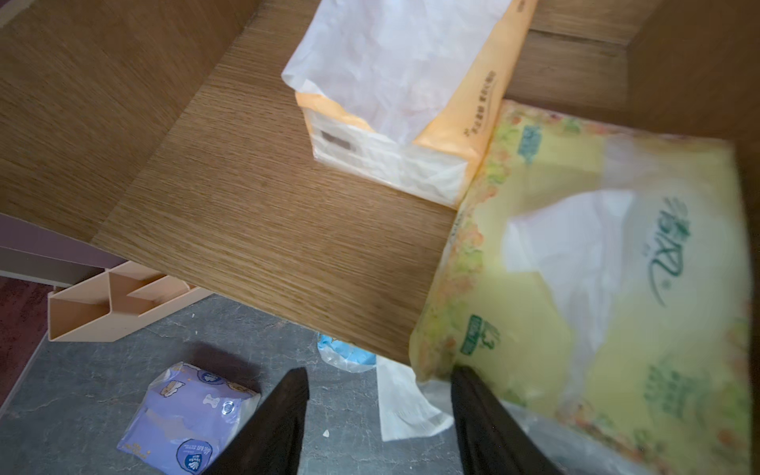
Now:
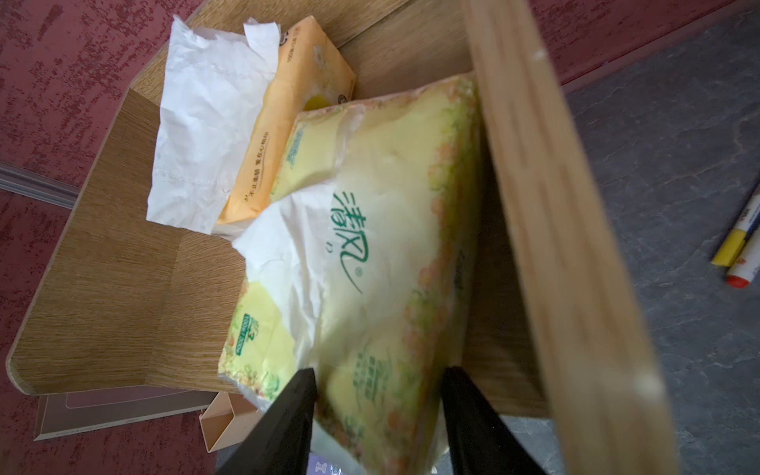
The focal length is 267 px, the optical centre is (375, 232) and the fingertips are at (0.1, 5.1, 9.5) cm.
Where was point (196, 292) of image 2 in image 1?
[221, 169]
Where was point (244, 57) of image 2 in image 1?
out of view
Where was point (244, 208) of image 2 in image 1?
[461, 142]
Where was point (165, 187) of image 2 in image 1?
[339, 51]
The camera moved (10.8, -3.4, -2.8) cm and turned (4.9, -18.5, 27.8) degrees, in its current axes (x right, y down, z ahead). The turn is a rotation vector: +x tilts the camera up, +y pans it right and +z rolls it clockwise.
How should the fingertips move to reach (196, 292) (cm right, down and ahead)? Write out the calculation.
Same point in image 1: (221, 169)
Lens distortion: small
Without the rotation = (221, 169) rotated by (-4.9, 18.5, -27.8) degrees = (314, 248)
Parallax in x = 314 - 196 = 118 px
Pixels from centre = 314 - 375 = -61 px
Depth = (focal length * move right - pixels from centre * move ahead) / parallax = (267 * 10.8 - (-61) * (-2.8)) / 118 = (2883.6 - 170.8) / 118 = 2712.8 / 118 = 23.0 cm
Right of the camera: about -15.4 cm
Down from the camera: about 4.8 cm
Offset = (right, down, depth) - fingertips = (-15.4, 4.8, 23.0) - (0.1, 5.1, 9.5) = (-15.5, -0.3, 13.5) cm
Between the fingers? no
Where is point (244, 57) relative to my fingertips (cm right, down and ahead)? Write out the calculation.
Same point in image 1: out of view, so can't triangulate
Estimated depth: about 15.4 cm
Right of the camera: about -7.6 cm
Down from the camera: about -9.4 cm
Offset = (right, down, depth) - fingertips = (-7.6, -9.4, 15.4) - (0.1, 5.1, 9.5) = (-7.7, -14.5, 5.9) cm
Between the fingers? no
